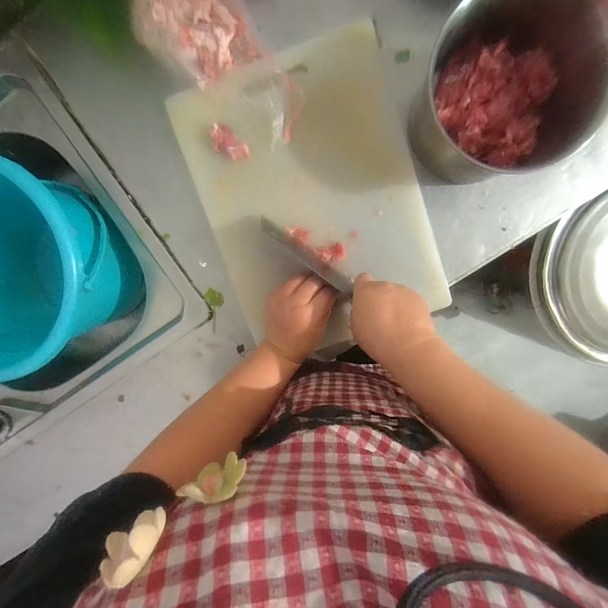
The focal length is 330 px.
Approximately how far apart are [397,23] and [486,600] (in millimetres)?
551

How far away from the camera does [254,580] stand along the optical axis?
13.4 cm

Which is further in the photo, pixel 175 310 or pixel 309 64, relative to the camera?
pixel 175 310

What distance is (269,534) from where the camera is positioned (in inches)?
5.83

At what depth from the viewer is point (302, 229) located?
0.439 meters

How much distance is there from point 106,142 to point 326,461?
0.487 meters

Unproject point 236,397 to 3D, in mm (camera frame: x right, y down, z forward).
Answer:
(-71, 99, 346)

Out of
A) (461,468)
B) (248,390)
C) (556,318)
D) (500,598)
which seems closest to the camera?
(500,598)

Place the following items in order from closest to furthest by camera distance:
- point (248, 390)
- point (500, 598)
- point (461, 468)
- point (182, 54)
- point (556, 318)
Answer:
point (500, 598)
point (461, 468)
point (248, 390)
point (182, 54)
point (556, 318)

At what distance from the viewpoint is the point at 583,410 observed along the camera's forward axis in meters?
1.443

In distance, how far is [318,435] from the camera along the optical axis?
230 mm

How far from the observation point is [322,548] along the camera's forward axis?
14.4cm

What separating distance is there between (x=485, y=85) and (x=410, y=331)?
30.2 cm

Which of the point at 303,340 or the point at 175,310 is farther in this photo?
the point at 175,310

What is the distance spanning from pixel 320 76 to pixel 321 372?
14.92 inches

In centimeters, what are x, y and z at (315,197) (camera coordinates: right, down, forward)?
(1.5, -14.1, 43.2)

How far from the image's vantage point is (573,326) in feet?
2.002

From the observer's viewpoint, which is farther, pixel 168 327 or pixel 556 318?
pixel 556 318

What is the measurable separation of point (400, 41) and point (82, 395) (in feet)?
2.178

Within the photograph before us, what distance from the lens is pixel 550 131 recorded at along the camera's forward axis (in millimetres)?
391

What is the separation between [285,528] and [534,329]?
2.425ft

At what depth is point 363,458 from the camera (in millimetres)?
214

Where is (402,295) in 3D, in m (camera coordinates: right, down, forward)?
(0.107, -0.010, 0.352)
